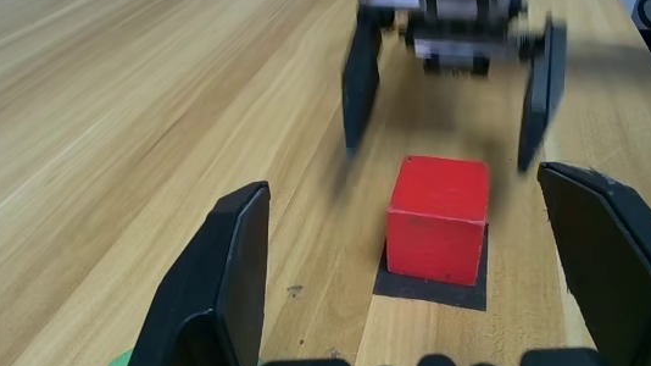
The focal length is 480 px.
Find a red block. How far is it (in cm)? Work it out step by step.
Pixel: (437, 212)
Opposite edges: (429, 279), (444, 159)
Size in the image = √((444 - 429)² + (279 - 159)²) = 121 px
Real size ≈ 5.6 cm
Distance = focal length × real size / size in the image = 480 × 5.6 / 121 = 22.2 cm
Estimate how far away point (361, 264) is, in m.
0.23
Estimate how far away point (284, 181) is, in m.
0.28
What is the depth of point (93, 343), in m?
0.20
